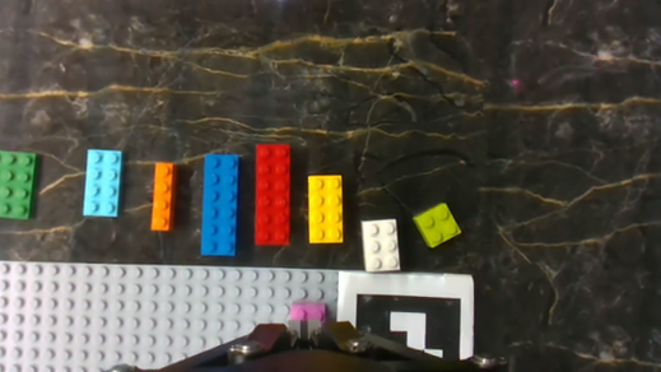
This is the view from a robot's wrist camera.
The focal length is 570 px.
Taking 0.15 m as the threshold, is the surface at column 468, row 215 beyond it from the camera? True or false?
True.

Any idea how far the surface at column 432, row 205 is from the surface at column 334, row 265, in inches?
2.2

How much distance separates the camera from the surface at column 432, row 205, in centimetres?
28.5

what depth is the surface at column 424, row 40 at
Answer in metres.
0.288

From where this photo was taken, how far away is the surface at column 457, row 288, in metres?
0.281

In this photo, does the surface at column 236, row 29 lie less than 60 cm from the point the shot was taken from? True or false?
True.

